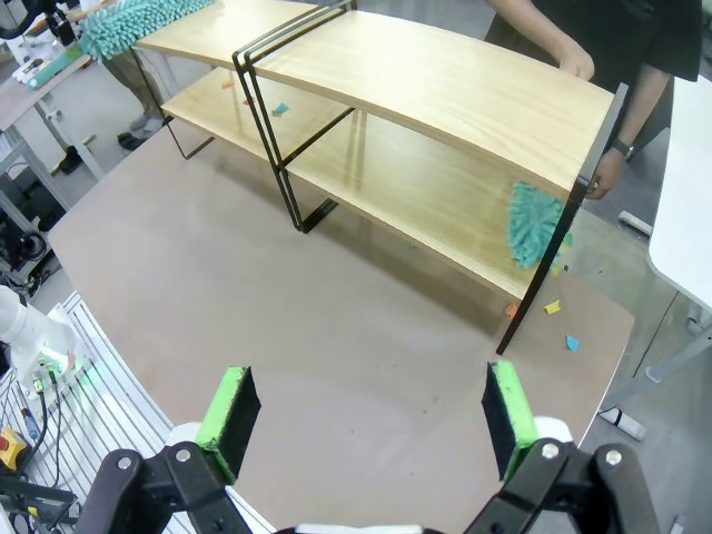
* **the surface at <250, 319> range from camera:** 64 centimetres
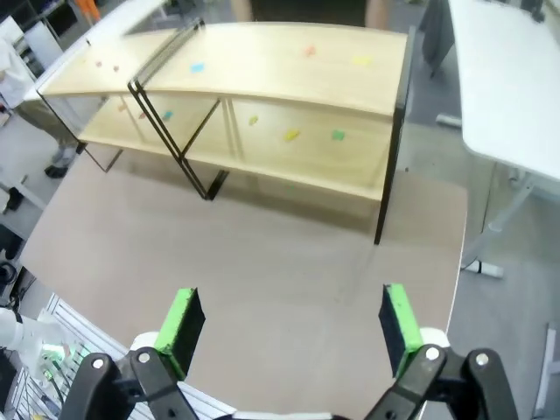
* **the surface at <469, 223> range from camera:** 148 centimetres
